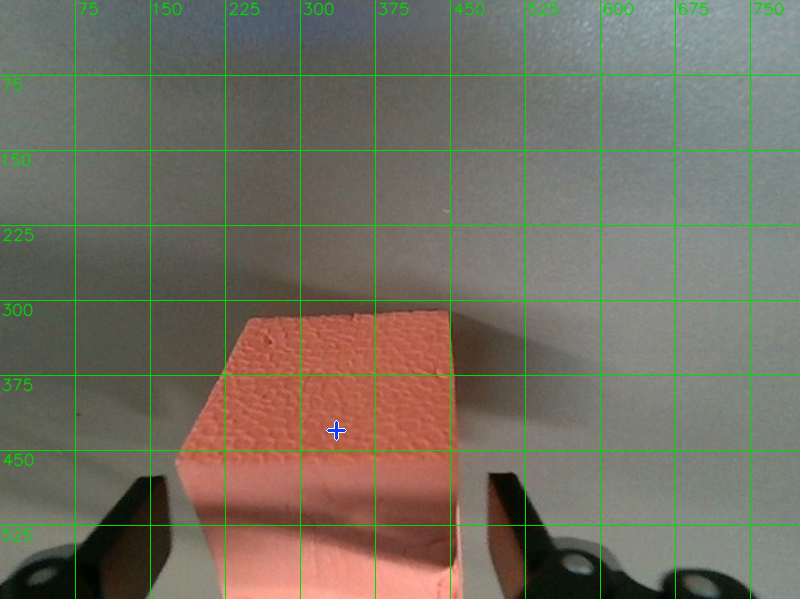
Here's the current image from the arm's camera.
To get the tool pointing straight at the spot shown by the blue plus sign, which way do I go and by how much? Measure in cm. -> right 0.4 centimeters; up 3.0 centimeters
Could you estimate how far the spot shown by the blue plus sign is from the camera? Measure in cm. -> around 12.9 centimeters
